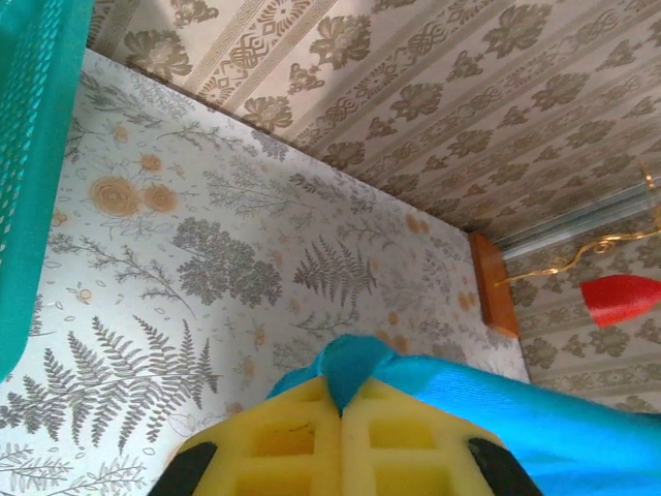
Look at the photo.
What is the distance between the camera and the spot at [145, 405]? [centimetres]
approximately 31.1 centimetres

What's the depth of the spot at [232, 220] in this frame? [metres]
approximately 0.440 metres

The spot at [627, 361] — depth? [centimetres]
approximately 77.5 centimetres

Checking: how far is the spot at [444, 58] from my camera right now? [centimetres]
approximately 46.7 centimetres

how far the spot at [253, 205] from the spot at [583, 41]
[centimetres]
approximately 43.0 centimetres

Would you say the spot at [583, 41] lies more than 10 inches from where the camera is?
yep

